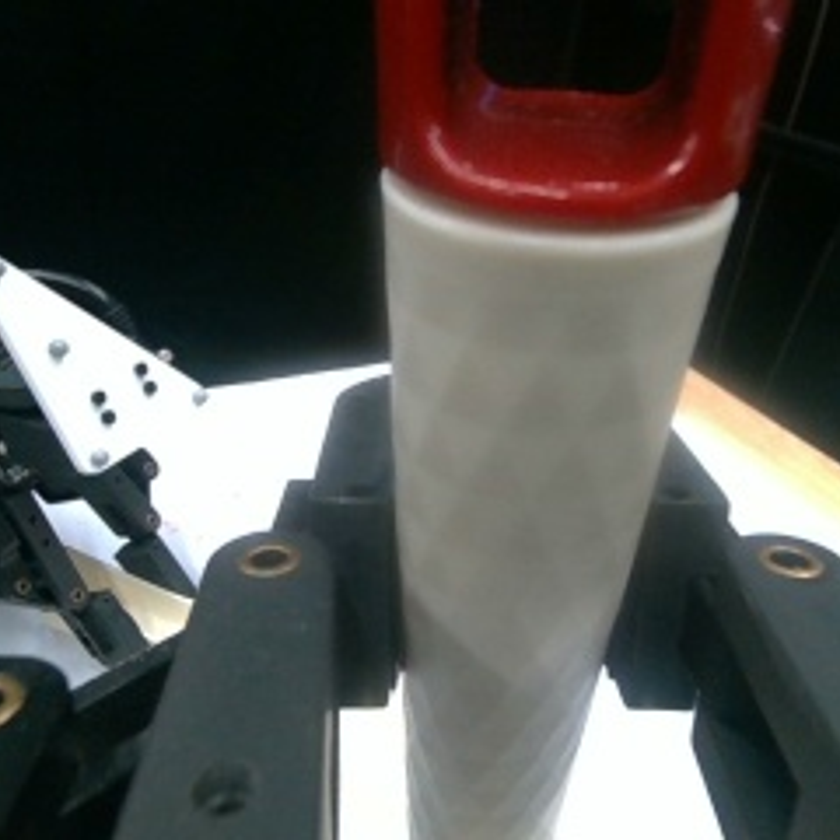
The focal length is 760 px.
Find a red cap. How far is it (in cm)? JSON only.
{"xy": [579, 106], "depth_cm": 5.6}
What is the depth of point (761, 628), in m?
0.063
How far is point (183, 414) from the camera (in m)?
0.269
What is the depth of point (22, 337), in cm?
21.7
